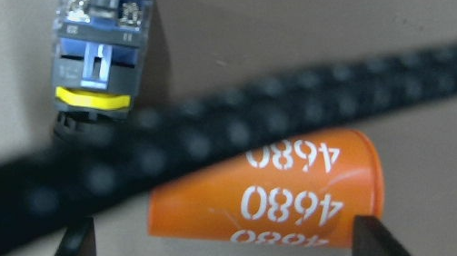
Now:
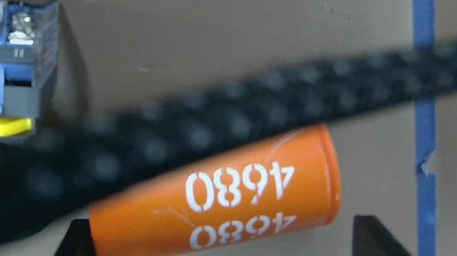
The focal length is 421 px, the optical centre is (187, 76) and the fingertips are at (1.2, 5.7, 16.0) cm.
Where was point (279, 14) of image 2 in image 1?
[353, 21]
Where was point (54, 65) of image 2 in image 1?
[145, 52]
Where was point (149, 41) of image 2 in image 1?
[229, 37]
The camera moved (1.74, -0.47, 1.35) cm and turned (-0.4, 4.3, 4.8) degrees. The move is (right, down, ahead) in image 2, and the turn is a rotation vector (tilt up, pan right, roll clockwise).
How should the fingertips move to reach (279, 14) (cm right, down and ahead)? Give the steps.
Same point in image 1: (353, 21)
Lens distortion: small
Corrected for the turn = (353, 21) rotated by (0.4, -4.3, -4.8) degrees = (313, 7)
Shift in x = 313 - 279 = 34 px
Pixels from centre = 313 - 187 = 126 px
Depth = (focal length * move right - pixels from centre * move ahead) / shift = (421 * 1.74 - 126 * 1.35) / 34 = (732.54 - 170.1) / 34 = 562.44 / 34 = 16.5 cm
Right of the camera = (x - centre x) * depth / focal length = (279 - 187) * 16.5 / 421 = 3.6 cm
Down from the camera = (y - centre y) * depth / focal length = (14 - 76) * 16.5 / 421 = -2.4 cm
Offset = (right, down, depth) - fingertips = (3.6, -2.4, 16.5) - (1.2, 5.7, 16.0) = (2.4, -8.1, 0.5) cm
Would closing now pinch that exact spot? no
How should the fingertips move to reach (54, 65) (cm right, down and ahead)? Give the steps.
Same point in image 1: (145, 52)
Lens distortion: small
Corrected for the turn = (145, 52) rotated by (0.4, -4.3, -4.8) degrees = (111, 54)
Shift in x = 111 - 54 = 57 px
Pixels from centre = 111 - 187 = -76 px
Depth = (focal length * move right - pixels from centre * move ahead) / shift = (421 * 1.74 - (-76) * 1.35) / 57 = (732.54 - (-102.6)) / 57 = 835.14 / 57 = 14.7 cm
Right of the camera = (x - centre x) * depth / focal length = (54 - 187) * 14.7 / 421 = -4.6 cm
Down from the camera = (y - centre y) * depth / focal length = (65 - 76) * 14.7 / 421 = -0.4 cm
Offset = (right, down, depth) - fingertips = (-4.6, -0.4, 14.7) - (1.2, 5.7, 16.0) = (-5.8, -6.1, -1.3) cm
Would closing now pinch that exact spot? no
